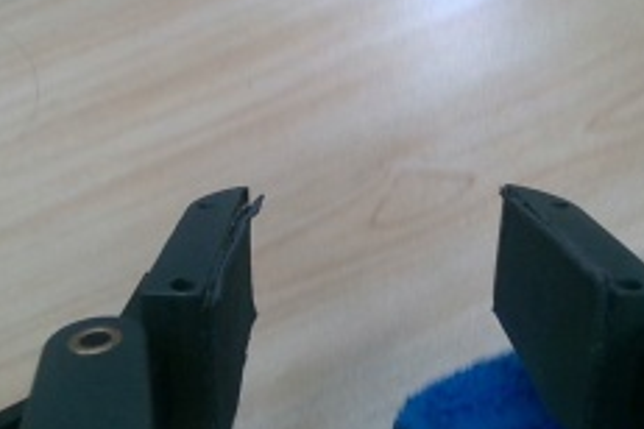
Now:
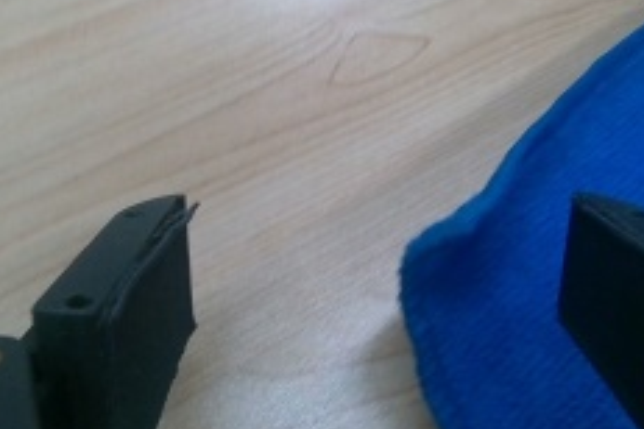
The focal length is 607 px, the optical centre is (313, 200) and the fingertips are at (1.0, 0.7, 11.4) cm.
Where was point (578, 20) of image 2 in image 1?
[635, 154]
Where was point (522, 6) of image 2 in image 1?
[575, 141]
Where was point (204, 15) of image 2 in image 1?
[265, 155]
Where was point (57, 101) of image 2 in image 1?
[130, 236]
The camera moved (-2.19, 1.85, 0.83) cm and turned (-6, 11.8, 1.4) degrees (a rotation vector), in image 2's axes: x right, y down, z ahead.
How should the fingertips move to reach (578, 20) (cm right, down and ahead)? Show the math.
Match in image 1: (635, 154)
Lens distortion: small
With the camera's turn undone = (635, 154) rotated by (6, -11.8, -1.4) degrees = (490, 90)
Disparity in x = 490 - 578 = -88 px
Pixels from centre = 490 - 313 = 177 px
Depth = (focal length · move right - pixels from centre · move ahead) / disparity = (607 · (-2.19) - 177 · 0.83) / (-88) = (-1329.33 - 146.91) / (-88) = -1476.24 / (-88) = 16.8 cm
Right of the camera = (x - centre x) · depth / focal length = (578 - 313) · 16.8 / 607 = 7.3 cm
Down from the camera = (y - centre y) · depth / focal length = (20 - 200) · 16.8 / 607 = -5.0 cm
From the fingertips = (right, down, depth) - fingertips = (7.3, -5.0, 16.8) - (1.0, 0.7, 11.4) = (6.3, -5.7, 5.4) cm
Between the fingers? no
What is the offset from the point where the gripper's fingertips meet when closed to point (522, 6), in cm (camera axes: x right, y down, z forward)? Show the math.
Match in image 1: (575, 141)
Lens distortion: small
With the camera's turn undone = (575, 141) rotated by (6, -11.8, -1.4) degrees = (438, 77)
Disparity in x = 438 - 522 = -84 px
Pixels from centre = 438 - 313 = 125 px
Depth = (focal length · move right - pixels from centre · move ahead) / disparity = (607 · (-2.19) - 125 · 0.83) / (-84) = (-1329.33 - 103.75) / (-84) = -1433.08 / (-84) = 17.1 cm
Right of the camera = (x - centre x) · depth / focal length = (522 - 313) · 17.1 / 607 = 5.9 cm
Down from the camera = (y - centre y) · depth / focal length = (6 - 200) · 17.1 / 607 = -5.5 cm
From the fingertips = (right, down, depth) - fingertips = (5.9, -5.5, 17.1) - (1.0, 0.7, 11.4) = (4.9, -6.2, 5.7) cm
Between the fingers? no
